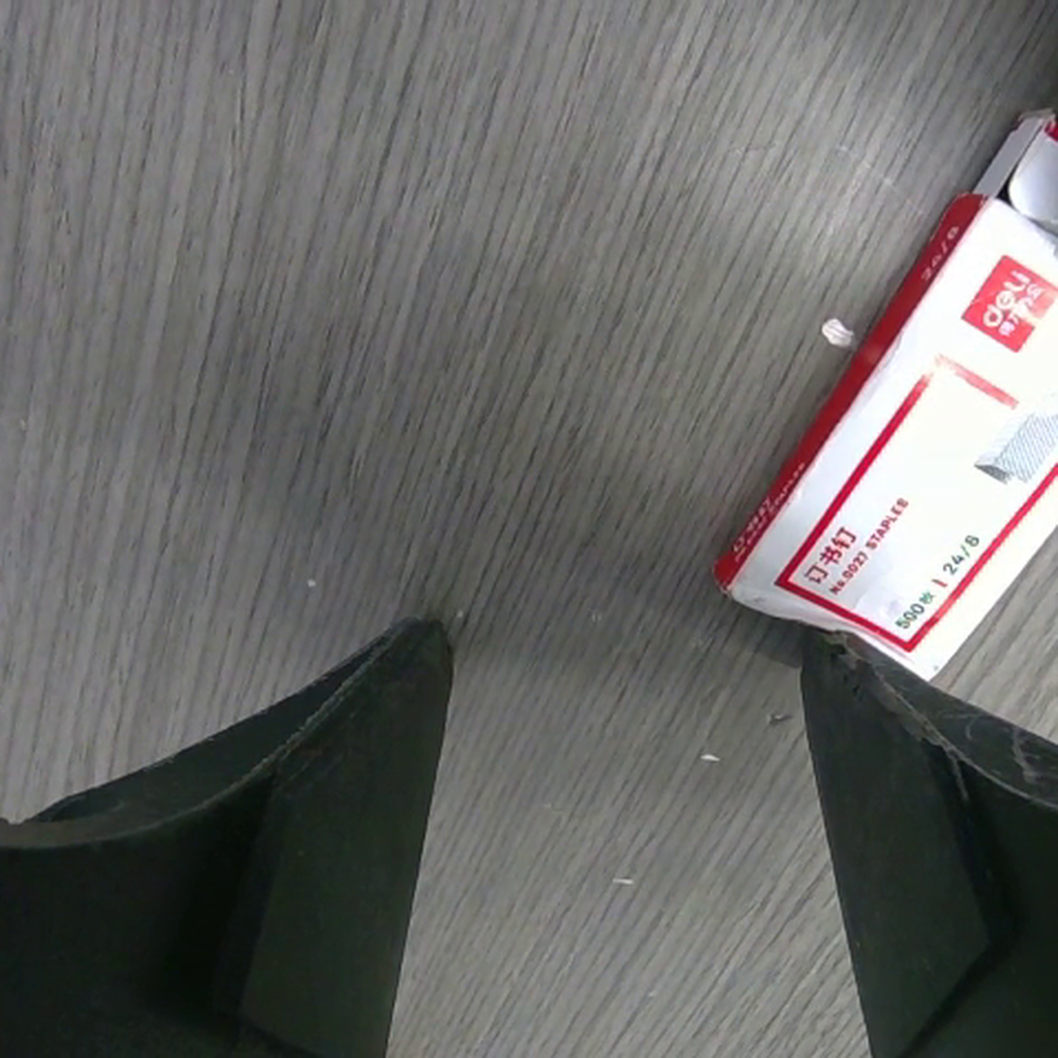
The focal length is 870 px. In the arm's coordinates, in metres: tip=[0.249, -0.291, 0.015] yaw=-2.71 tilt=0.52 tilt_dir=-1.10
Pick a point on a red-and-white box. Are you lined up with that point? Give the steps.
Red-and-white box: pixel (1003, 375)
Where the gripper would land: (622, 632)
Offset right in the image ≈ 0.055 m
Offset up in the image ≈ 0.048 m
Image right, in the arm's axes = (cos(yaw), sin(yaw)) = (cos(-2.71), sin(-2.71)) = (-0.908, -0.418)
Image up, in the arm's axes = (-sin(yaw), cos(yaw)) = (0.418, -0.908)
Move = offset right · image right + offset up · image up = 0.055 · (-0.908, -0.418) + 0.048 · (0.418, -0.908) = (-0.030, -0.067) m
Goal = tip + move = (0.249, -0.291) + (-0.030, -0.067) = (0.219, -0.358) m
Length of the move = √((-0.030)² + (-0.067)²) = 0.073 m
Lined up (within 0.02 m)? 0.073 ≥ 0.02, so no
